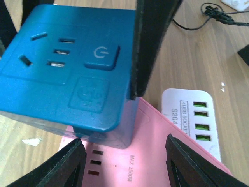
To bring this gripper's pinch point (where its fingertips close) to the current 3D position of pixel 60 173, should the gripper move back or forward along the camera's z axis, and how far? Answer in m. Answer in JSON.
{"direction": "back", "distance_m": 0.034}

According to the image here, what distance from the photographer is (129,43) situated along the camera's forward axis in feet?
0.209

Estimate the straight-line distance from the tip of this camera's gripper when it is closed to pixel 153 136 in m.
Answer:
0.027

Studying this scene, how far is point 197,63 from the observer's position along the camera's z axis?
0.735 feet

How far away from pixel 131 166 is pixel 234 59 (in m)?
0.257

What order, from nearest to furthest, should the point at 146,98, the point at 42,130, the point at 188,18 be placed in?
the point at 42,130
the point at 146,98
the point at 188,18

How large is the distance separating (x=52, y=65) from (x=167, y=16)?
0.048 metres

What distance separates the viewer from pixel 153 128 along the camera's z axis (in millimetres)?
115

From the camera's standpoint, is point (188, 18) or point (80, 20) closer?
point (80, 20)

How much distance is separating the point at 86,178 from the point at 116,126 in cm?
7.3

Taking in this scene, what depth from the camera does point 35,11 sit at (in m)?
0.077

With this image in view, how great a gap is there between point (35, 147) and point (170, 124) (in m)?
0.115

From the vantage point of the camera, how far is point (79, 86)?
57 mm

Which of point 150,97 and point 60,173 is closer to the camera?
point 60,173

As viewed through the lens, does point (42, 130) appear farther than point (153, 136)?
Yes

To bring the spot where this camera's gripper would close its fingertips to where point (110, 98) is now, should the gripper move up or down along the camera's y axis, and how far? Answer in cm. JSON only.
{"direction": "up", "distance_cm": 3.1}

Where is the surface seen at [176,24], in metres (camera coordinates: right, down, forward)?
(0.083, -0.113, 0.245)

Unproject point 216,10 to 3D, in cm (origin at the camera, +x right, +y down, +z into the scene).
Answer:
(15.2, -13.9, 25.0)

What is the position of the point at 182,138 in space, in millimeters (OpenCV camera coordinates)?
(41, 32, 109)

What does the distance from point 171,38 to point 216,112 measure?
12.3cm

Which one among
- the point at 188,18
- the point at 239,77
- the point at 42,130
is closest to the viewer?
the point at 42,130

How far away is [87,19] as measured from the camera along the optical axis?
72mm

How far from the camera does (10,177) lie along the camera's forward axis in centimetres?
11.8

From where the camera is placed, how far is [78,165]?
82mm

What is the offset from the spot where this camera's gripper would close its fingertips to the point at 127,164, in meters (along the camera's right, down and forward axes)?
(0.001, 0.016, 0.009)

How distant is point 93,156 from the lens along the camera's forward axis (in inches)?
4.08

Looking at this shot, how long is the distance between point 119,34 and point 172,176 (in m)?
0.077
